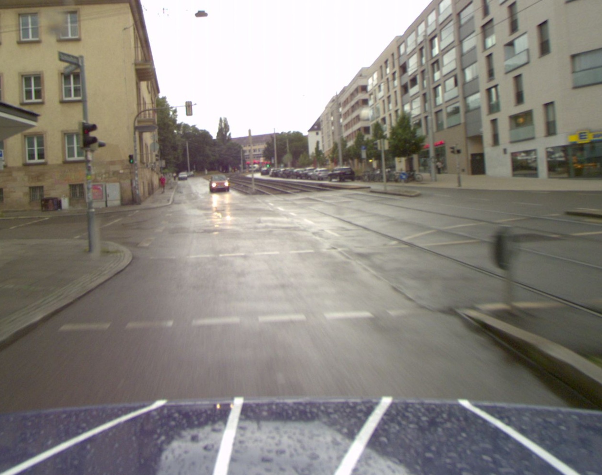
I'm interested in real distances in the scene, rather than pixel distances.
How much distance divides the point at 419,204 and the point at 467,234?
693 centimetres

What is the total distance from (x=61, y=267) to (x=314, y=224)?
6591 mm

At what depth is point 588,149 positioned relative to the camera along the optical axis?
2906 inches

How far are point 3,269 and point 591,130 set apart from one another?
3384 centimetres

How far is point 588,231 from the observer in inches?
364

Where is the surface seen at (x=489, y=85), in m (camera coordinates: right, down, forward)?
(16.51, -13.85, 40.71)

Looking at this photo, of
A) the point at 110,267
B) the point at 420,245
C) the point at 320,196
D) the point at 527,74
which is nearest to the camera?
the point at 110,267

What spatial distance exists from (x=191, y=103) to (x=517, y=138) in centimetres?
2655

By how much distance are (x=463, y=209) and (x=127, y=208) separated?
1729 centimetres

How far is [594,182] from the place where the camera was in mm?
24084

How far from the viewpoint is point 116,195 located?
2523 cm

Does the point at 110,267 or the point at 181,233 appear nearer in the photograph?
the point at 110,267

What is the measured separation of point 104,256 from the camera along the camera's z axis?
8.89 m

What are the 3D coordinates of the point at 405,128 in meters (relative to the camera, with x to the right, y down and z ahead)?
(9.10, -10.09, 40.66)

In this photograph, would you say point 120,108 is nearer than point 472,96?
Yes

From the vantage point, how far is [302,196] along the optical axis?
78.7ft

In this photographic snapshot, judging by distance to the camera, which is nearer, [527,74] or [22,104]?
[22,104]

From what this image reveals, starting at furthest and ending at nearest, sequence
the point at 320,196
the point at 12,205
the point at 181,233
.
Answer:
1. the point at 12,205
2. the point at 320,196
3. the point at 181,233

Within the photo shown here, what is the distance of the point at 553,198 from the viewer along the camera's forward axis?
53.1 ft

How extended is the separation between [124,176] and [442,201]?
18.4 metres

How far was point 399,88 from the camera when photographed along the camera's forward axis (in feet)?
212

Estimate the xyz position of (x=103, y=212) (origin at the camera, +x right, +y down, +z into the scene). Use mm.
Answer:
(-10319, -1273, 21459)

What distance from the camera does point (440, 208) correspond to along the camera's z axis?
14833mm
